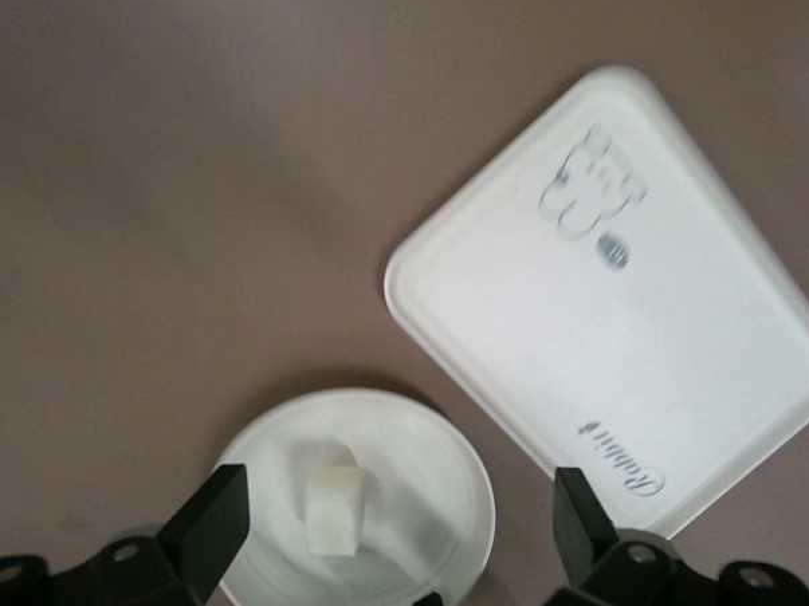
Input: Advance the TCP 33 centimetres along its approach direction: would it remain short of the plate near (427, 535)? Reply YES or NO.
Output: NO
